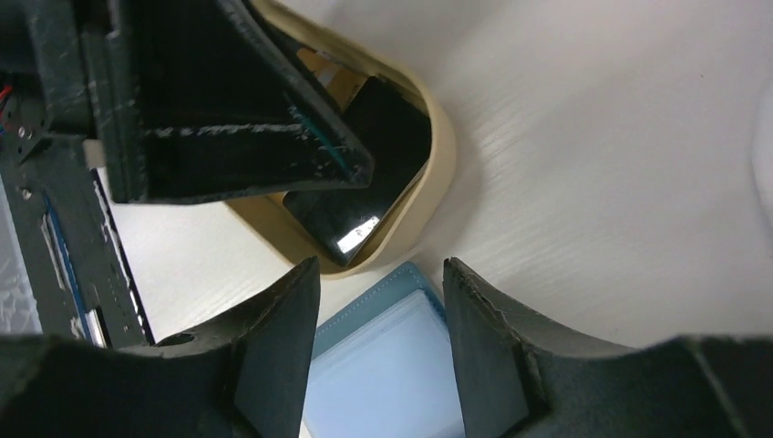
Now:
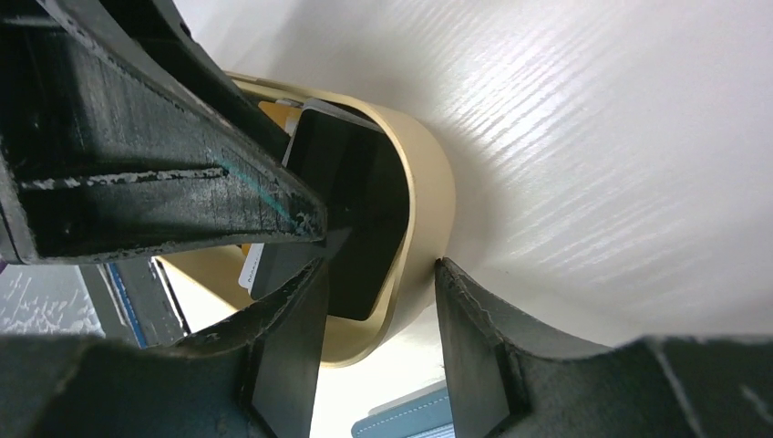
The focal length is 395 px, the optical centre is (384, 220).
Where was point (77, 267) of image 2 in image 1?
[13, 236]
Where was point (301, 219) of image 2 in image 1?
moved
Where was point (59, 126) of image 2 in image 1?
moved
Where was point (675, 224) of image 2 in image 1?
[530, 171]
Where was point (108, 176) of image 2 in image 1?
moved
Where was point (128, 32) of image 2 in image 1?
out of view
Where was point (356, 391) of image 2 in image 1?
hidden
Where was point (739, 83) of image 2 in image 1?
[565, 81]
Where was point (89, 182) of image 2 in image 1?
moved
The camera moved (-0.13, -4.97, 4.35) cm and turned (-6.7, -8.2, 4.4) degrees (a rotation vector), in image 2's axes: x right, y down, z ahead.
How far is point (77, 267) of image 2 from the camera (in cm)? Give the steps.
Match in image 1: (13, 236)
Lens distortion: small
Without the rotation = (13, 236) rotated by (6.7, 8.2, -4.4) degrees = (108, 214)
Shift in y = 214 − 267 = -53 px
Pixels from centre = 214 − 220 = -6 px
Depth = (focal length × move down − pixels from centre × move ahead) ÷ shift = (395 × (-4.97) − (-6) × 4.35) ÷ (-53) = (-1963.15 − (-26.1)) ÷ (-53) = -1937.05 ÷ (-53) = 36.5 cm
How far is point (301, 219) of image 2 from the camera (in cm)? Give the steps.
Match in image 1: it moved, so can't triangulate
Estimated depth ≈ 12.2 cm
